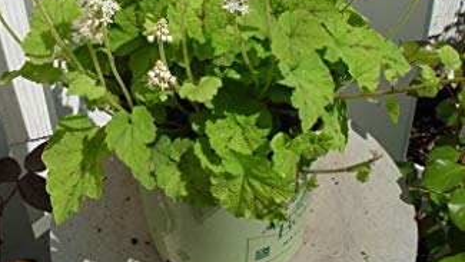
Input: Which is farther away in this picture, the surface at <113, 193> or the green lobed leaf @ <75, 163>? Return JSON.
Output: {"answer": "surface at <113, 193>"}
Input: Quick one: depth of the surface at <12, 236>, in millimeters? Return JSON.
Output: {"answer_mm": 1322}
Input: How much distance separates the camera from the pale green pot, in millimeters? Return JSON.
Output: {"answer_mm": 1031}
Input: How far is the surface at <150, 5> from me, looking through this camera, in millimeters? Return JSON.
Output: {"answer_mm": 1010}
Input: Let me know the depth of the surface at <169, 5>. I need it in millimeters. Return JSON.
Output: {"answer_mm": 998}
